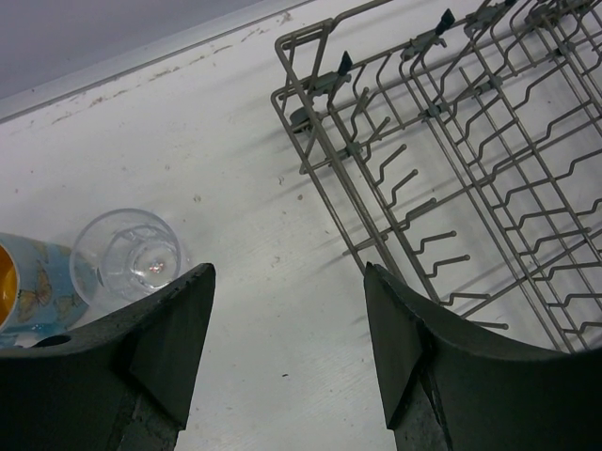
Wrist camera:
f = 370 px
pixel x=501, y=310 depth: 39.9 centimeters.
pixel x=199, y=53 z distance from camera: 40.9 centimeters.
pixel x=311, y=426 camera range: 36.0 centimeters.
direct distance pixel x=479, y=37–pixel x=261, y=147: 26.9 centimeters.
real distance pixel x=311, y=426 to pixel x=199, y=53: 41.5 centimeters.
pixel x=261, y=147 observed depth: 40.0 centimeters.
